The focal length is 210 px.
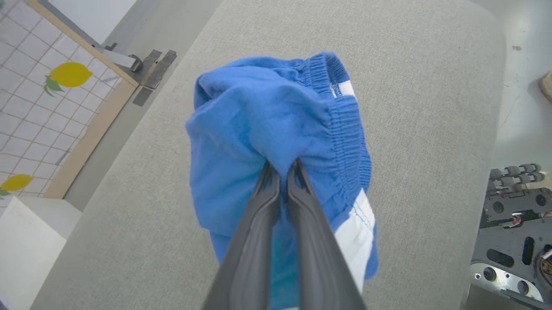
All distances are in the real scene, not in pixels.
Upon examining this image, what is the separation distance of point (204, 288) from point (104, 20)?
968 mm

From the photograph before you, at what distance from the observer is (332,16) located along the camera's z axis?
1.114 ft

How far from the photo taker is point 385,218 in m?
0.246

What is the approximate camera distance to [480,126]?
288mm

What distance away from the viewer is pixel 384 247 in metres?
0.237

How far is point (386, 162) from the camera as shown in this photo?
0.868 ft

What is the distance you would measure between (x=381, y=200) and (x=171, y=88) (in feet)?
1.148

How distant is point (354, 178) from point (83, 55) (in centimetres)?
81.3

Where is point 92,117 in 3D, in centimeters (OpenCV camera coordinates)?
(-60.8, -9.6, 68.4)

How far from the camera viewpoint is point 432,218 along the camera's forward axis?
0.248 meters

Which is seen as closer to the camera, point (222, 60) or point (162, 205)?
point (162, 205)

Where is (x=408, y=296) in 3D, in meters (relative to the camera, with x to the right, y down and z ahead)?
(0.149, 0.169, 0.225)

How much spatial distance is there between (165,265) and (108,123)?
71.5 cm

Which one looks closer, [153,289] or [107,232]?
[153,289]

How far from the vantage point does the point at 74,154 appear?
2.211ft

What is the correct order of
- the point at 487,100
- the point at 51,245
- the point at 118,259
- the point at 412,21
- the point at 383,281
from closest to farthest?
the point at 383,281 → the point at 118,259 → the point at 487,100 → the point at 412,21 → the point at 51,245

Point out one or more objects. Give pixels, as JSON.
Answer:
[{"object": "garment", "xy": [258, 112]}]

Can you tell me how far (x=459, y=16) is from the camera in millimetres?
334
